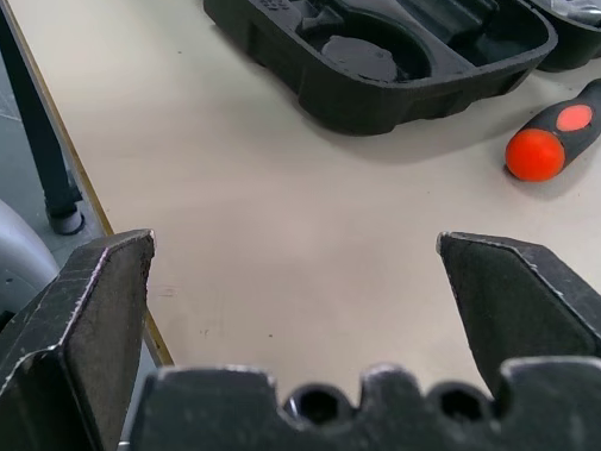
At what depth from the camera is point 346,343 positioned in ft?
0.444

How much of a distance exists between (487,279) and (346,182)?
0.093 meters

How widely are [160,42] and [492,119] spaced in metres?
0.154

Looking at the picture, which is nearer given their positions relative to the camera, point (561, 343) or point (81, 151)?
point (561, 343)

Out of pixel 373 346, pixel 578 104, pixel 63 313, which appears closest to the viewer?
pixel 63 313

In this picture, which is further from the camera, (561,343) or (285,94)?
(285,94)

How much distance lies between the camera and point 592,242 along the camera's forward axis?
0.616 ft

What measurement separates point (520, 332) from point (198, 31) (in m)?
0.192

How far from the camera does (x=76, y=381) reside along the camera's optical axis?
0.191 feet

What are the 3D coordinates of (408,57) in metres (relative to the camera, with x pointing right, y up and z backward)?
(0.046, 0.072, -0.206)

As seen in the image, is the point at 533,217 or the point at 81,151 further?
the point at 533,217

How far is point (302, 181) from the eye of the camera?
0.171 metres

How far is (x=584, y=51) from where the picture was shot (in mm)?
263

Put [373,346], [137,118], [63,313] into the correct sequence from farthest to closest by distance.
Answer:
1. [137,118]
2. [373,346]
3. [63,313]

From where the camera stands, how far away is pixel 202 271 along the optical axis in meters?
0.139

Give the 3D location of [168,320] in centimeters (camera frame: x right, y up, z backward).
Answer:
(-3.6, -2.6, -12.7)

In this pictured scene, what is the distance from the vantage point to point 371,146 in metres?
0.192

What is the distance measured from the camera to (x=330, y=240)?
15.7 centimetres

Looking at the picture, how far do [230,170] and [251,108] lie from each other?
0.119ft

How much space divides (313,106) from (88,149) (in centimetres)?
8.6

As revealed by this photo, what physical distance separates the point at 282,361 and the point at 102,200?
7.6cm

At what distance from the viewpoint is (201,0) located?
0.754 feet

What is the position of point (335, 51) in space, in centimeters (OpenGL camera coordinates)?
(1.4, 7.3, -19.9)
